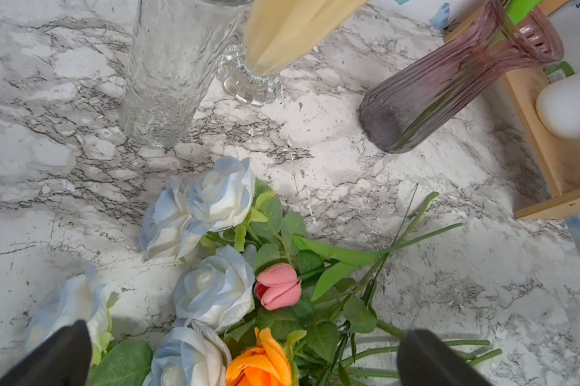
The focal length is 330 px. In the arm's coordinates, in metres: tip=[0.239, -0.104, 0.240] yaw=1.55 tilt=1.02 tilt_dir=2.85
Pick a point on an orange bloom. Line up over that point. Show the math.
Orange bloom: at (257, 382)
Spot straight below the gripper: (144, 347)
Error right in the image ≈ 0.073 m
Error up in the image ≈ -0.020 m
Image right, in the arm's axes = (cos(yaw), sin(yaw)) = (cos(1.55), sin(1.55)) = (0.021, 1.000)
Image up, in the arm's axes = (-sin(yaw), cos(yaw)) = (-1.000, 0.021)
Move = error right · image right + error up · image up = 0.073 · (0.021, 1.000) + (-0.020) · (-1.000, 0.021) = (0.022, 0.073) m
Target = tip + move = (0.239, -0.104) + (0.022, 0.073) = (0.261, -0.031) m
Length of the move = √(0.022² + 0.073²) = 0.076 m
Lined up to begin with (within 0.02 m)? 0.076 ≥ 0.02, so no
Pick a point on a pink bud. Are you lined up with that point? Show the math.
Pink bud: at (280, 287)
Spot straight below the gripper: (144, 347)
Error right in the image ≈ 0.101 m
Error up in the image ≈ 0.040 m
Image right, in the arm's axes = (cos(yaw), sin(yaw)) = (cos(1.55), sin(1.55)) = (0.021, 1.000)
Image up, in the arm's axes = (-sin(yaw), cos(yaw)) = (-1.000, 0.021)
Move = error right · image right + error up · image up = 0.101 · (0.021, 1.000) + 0.040 · (-1.000, 0.021) = (-0.038, 0.102) m
Target = tip + move = (0.239, -0.104) + (-0.038, 0.102) = (0.201, -0.002) m
Length of the move = √((-0.038)² + 0.102²) = 0.109 m
Lined up (within 0.02 m)? 0.109 ≥ 0.02, so no
